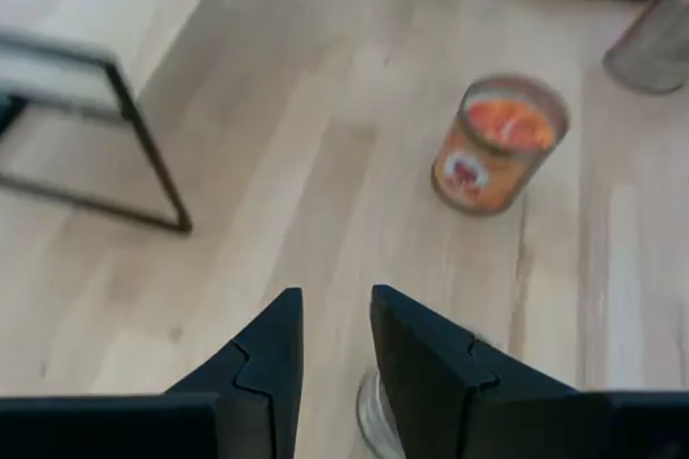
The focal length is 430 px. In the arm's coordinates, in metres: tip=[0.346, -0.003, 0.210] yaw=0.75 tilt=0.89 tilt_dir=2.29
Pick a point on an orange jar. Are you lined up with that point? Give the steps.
Orange jar: at (496, 141)
Spot straight below the gripper: (300, 415)
Gap right in the image ≈ 0.136 m
Gap up in the image ≈ 0.165 m
Image right, in the arm's axes = (cos(yaw), sin(yaw)) = (cos(0.75), sin(0.75)) = (0.732, 0.682)
Image up, in the arm's axes = (-sin(yaw), cos(yaw)) = (-0.682, 0.732)
Move = gap right × image right + gap up × image up = 0.136 × (0.732, 0.682) + 0.165 × (-0.682, 0.732) = (-0.013, 0.214) m
New position = tip + move = (0.346, -0.003) + (-0.013, 0.214) = (0.333, 0.211) m
Distance to move = √((-0.013)² + 0.214²) = 0.214 m
Lined up (within 0.02 m)? 0.214 ≥ 0.02, so no
